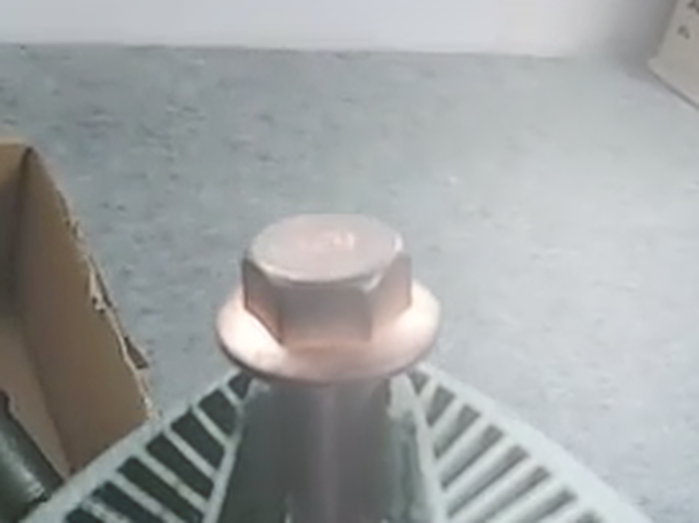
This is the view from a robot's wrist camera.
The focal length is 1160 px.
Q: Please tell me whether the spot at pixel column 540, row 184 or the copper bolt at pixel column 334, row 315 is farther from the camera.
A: The spot at pixel column 540, row 184
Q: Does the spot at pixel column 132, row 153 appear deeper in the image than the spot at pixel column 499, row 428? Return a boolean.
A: True
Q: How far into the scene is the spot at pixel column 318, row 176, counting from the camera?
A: Roughly 18.0 inches
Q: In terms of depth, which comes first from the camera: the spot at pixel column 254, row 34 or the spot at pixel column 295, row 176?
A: The spot at pixel column 295, row 176
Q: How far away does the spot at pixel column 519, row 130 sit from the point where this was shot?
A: Roughly 21.7 inches
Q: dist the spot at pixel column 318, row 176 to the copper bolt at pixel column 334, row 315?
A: Roughly 13.6 inches
